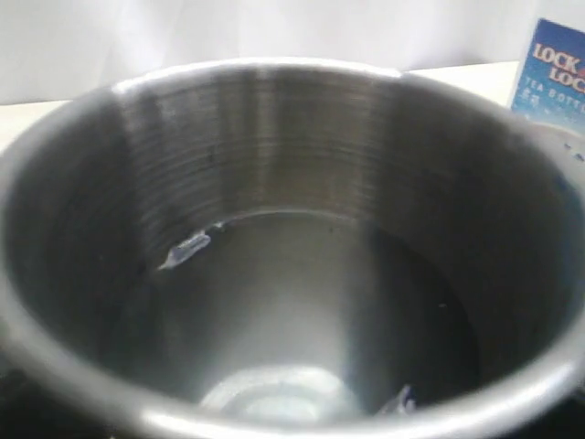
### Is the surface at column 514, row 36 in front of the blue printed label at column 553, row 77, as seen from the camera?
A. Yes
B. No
B

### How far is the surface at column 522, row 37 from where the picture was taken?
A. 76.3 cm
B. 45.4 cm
B

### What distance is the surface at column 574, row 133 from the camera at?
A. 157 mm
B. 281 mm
A

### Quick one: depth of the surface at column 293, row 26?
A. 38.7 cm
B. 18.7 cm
A

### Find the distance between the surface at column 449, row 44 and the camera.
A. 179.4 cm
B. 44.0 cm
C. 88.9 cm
B

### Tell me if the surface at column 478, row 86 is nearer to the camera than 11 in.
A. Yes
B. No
B

